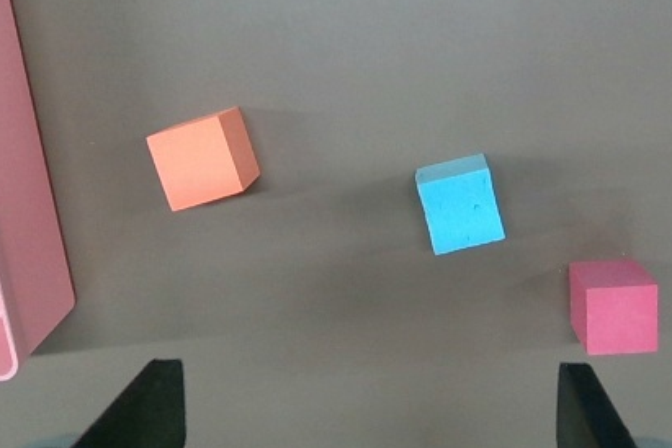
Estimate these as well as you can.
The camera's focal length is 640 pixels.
[request] If the gripper fingers can only open to 11 cm, is the orange cube at (x=203, y=156) too wide to fit between them? Yes or no?
[reply] no
[request] Should the orange cube at (x=203, y=156) be slid right or left to be centred horizontally, assuming the camera doesn't move?
[reply] right
